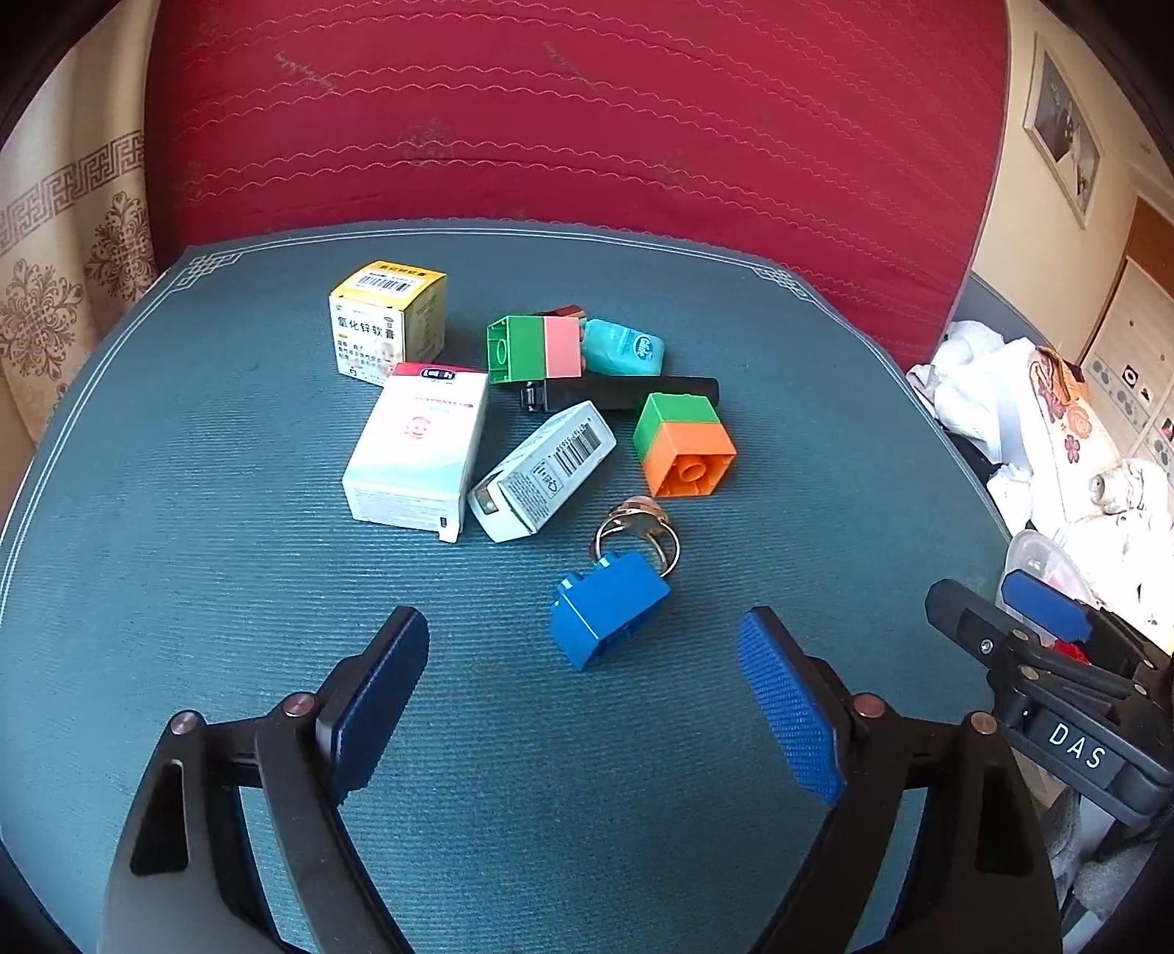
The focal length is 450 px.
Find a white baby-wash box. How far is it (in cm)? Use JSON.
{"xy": [409, 468], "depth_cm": 15.6}
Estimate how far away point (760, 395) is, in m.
0.281
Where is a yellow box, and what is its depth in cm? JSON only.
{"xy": [389, 310], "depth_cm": 17.7}
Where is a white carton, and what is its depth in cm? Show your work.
Pixel: (519, 494)
Edges: (518, 445), (567, 499)
Size in pixels = sqrt((567 - 518)**2 + (499 - 445)**2) = 73 px
True size ~ 2.7 cm
Depth = focal length * true size / size in pixels = 450 * 2.7 / 73 = 16.6 cm
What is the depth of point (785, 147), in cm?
47.4
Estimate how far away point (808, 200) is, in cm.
54.3
